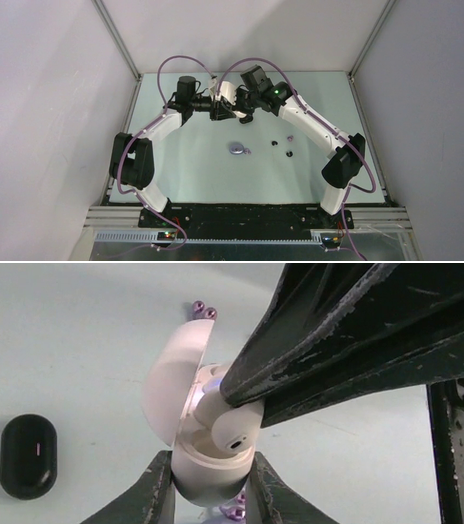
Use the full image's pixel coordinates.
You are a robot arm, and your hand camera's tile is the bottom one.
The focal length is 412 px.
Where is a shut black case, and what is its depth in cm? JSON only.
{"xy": [28, 454], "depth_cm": 30.2}
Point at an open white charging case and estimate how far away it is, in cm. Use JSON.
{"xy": [208, 483], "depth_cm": 11.7}
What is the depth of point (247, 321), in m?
0.456
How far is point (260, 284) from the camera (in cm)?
49.0
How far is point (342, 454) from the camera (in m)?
0.411
